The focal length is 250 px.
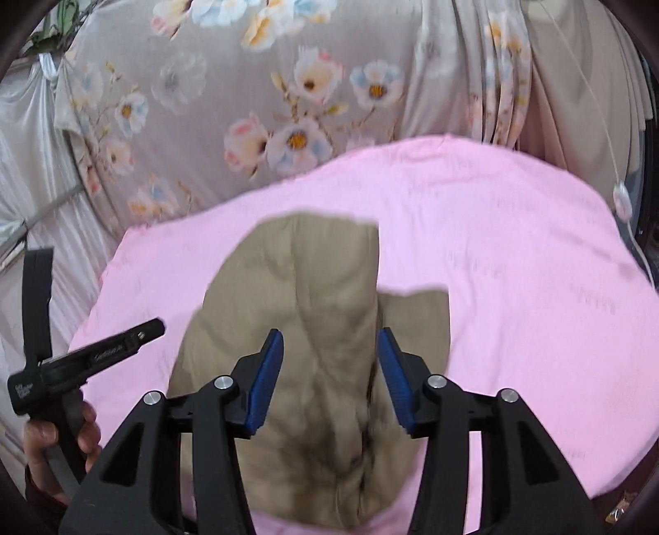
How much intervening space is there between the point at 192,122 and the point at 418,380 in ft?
2.98

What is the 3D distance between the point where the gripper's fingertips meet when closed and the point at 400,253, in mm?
318

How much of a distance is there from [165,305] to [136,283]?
277 millimetres

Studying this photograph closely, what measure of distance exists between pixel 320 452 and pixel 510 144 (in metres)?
0.96

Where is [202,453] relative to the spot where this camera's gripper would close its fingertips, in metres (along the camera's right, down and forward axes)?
(-0.032, 0.008, -0.086)

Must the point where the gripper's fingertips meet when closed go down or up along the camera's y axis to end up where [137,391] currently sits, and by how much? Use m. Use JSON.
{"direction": "down", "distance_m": 0.185}

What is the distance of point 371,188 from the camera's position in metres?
0.65

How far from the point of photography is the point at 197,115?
63.1cm

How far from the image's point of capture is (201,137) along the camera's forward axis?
27.28 inches

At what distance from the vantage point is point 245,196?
824mm

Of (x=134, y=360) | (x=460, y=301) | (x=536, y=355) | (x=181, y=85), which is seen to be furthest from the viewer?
(x=181, y=85)

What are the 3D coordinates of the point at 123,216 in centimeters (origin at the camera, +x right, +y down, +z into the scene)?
(-93.8, -23.4, 85.7)

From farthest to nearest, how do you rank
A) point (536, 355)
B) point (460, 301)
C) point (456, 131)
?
1. point (456, 131)
2. point (460, 301)
3. point (536, 355)

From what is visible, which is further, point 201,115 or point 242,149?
point 242,149

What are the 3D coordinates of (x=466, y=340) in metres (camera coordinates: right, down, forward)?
(0.158, 0.084, 0.254)

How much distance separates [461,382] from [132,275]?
3.090ft

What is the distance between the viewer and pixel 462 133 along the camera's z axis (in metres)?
0.69

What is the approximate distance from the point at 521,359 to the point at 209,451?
0.967 feet

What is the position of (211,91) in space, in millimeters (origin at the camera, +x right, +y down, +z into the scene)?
(-364, -547, 585)

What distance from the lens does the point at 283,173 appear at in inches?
33.47

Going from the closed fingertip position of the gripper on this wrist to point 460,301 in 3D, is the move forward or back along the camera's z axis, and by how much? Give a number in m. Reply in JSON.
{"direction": "forward", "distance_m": 0.169}

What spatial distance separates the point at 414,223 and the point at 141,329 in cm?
46.7

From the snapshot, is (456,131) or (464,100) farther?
(456,131)

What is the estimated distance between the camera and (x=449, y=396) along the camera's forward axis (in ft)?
0.21

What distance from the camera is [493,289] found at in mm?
291

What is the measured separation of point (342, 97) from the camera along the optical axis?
0.66m

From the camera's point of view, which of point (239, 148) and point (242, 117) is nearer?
point (242, 117)
